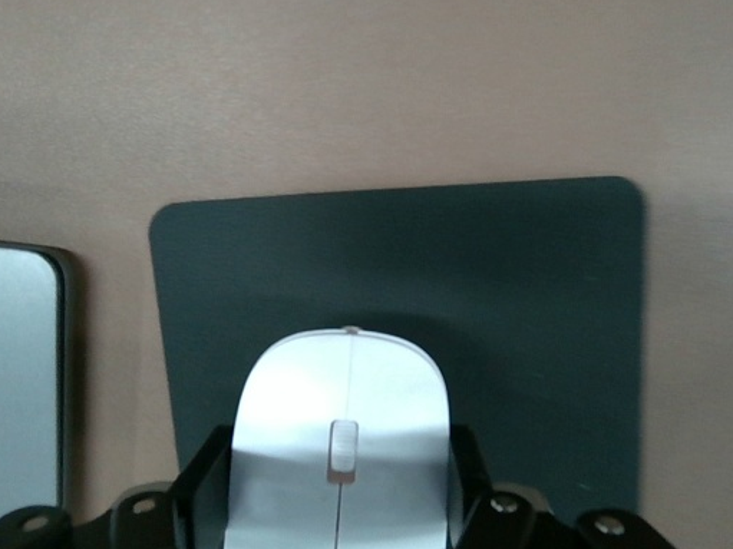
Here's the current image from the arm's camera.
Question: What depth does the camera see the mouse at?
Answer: Approximately 13.9 cm.

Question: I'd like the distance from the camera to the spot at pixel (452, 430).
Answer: Approximately 15.8 cm.

